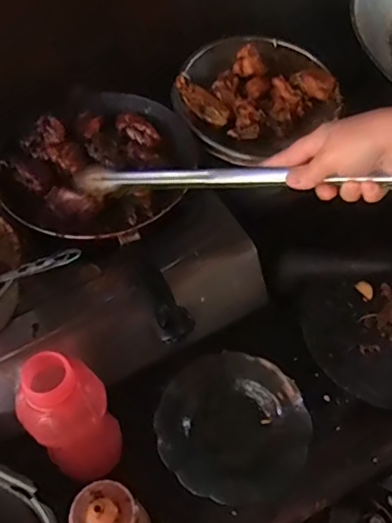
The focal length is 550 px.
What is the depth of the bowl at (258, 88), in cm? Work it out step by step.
Endpoints: (191, 130), (314, 56)
Physical size ~ 20.6 cm
Size in pixels = sqrt((314 - 191)**2 + (130 - 56)**2) = 144 px
Depth = focal length * physical size / size in pixels = 550 * 20.6 / 144 = 78.7 cm
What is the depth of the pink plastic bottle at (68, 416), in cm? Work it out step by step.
Endpoints: (26, 360), (115, 466)
Physical size ~ 13.6 cm
Size in pixels = sqrt((115 - 26)**2 + (466 - 360)**2) = 138 px
Depth = focal length * physical size / size in pixels = 550 * 13.6 / 138 = 54.2 cm
